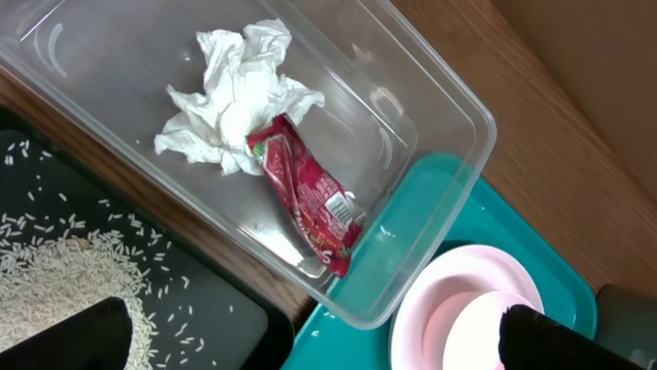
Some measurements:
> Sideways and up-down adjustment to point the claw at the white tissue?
Along its own axes, the gripper should go toward the white tissue by 4.7 centimetres left and 0.6 centimetres up.
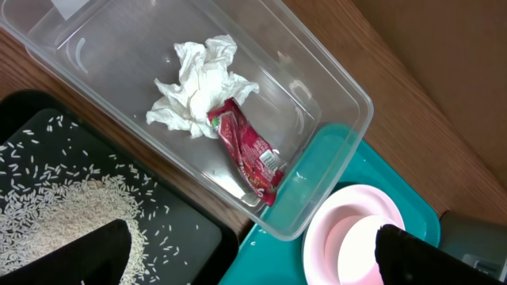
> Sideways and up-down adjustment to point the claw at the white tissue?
Along its own axes, the gripper should go toward the white tissue by 4.7 centimetres left and 0.6 centimetres up.
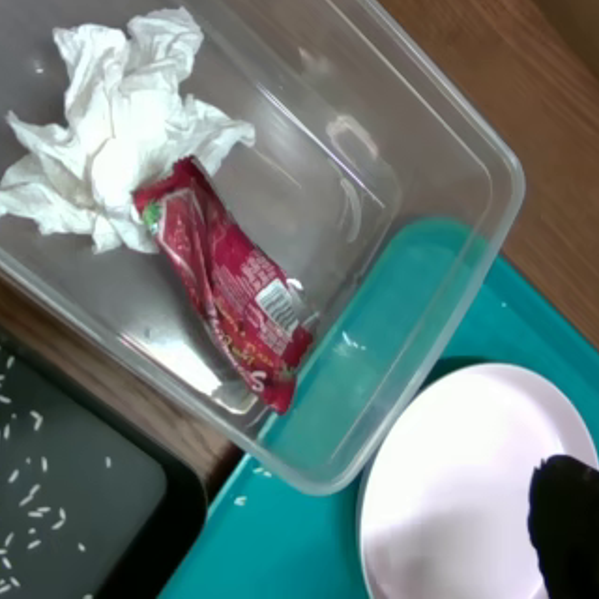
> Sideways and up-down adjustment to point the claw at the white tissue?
Along its own axes, the gripper should go toward the white tissue by 4.9 centimetres left and 0.6 centimetres up.
